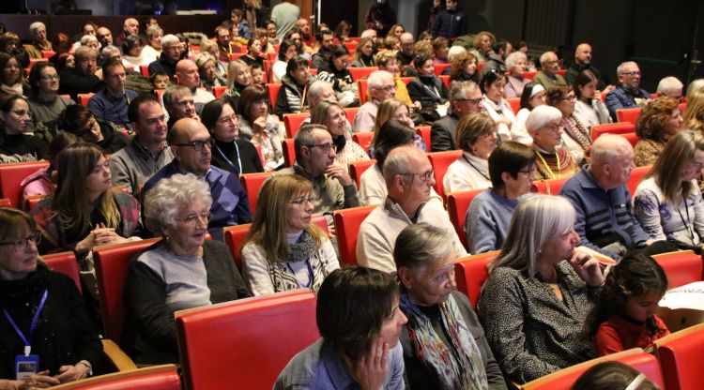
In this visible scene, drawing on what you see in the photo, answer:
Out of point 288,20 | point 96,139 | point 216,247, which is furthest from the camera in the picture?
point 288,20

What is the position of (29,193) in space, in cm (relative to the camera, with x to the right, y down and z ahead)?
(-163, -1, 363)

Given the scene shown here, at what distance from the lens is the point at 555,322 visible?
2.52 metres

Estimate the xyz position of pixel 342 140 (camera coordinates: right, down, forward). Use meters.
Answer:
(-0.06, -0.36, 4.69)

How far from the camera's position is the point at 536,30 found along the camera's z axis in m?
11.4

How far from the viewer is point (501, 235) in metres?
3.34

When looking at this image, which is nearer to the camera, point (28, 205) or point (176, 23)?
point (28, 205)

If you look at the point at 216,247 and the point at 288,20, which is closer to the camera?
the point at 216,247

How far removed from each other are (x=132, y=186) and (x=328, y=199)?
1.09 m

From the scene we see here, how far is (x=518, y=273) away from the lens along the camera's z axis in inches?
99.8

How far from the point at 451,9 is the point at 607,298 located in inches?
417

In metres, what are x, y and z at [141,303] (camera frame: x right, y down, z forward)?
(-0.74, 0.38, 2.51)

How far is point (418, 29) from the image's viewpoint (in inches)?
548

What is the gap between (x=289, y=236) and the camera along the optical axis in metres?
2.89

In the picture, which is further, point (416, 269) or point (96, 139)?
point (96, 139)

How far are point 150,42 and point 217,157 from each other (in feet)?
18.9

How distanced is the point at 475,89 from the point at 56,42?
5.93 metres

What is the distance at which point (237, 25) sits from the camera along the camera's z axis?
466 inches

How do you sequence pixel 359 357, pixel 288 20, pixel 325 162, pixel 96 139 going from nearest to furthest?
1. pixel 359 357
2. pixel 325 162
3. pixel 96 139
4. pixel 288 20

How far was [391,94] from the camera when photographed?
233 inches

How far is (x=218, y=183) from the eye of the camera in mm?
3666

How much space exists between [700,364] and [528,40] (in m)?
10.1

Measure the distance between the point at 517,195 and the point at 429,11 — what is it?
1091 cm
